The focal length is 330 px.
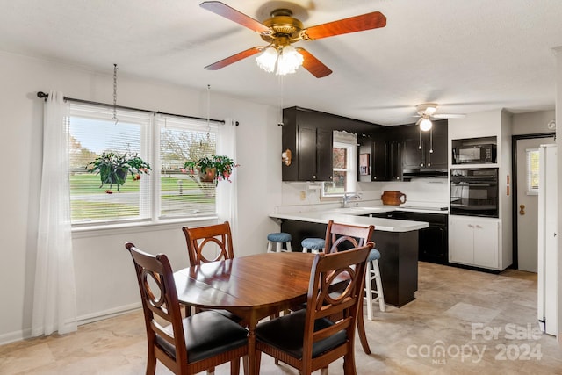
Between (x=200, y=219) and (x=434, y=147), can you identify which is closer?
(x=200, y=219)

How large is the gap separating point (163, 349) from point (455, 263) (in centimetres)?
474

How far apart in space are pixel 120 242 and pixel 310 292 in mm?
2440

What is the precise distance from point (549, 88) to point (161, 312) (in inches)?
172

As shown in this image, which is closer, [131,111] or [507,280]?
[131,111]

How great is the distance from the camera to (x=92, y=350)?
261 cm

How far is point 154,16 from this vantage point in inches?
83.6

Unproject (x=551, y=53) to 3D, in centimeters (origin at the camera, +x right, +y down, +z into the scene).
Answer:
(215, -107, 265)

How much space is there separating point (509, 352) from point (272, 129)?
3.47 metres

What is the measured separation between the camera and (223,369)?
2.37 metres

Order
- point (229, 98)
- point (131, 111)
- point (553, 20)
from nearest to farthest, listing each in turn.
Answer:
point (553, 20) → point (131, 111) → point (229, 98)

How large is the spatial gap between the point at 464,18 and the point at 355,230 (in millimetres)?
1620

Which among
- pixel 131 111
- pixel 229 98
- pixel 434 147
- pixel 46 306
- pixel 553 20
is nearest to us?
pixel 553 20

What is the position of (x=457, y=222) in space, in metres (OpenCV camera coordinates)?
(2.71, 0.54, 5.10)

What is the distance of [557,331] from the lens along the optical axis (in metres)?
2.76

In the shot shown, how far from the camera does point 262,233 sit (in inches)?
177

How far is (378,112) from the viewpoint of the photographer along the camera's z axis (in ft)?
16.3

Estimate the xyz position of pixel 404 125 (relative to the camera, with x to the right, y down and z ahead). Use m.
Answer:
(2.17, -1.10, 5.87)

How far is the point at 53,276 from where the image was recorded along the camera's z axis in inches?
112

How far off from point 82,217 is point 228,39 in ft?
7.01

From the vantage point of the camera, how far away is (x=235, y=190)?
404 cm

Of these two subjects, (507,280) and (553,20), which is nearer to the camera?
(553,20)

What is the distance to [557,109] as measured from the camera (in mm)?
2584
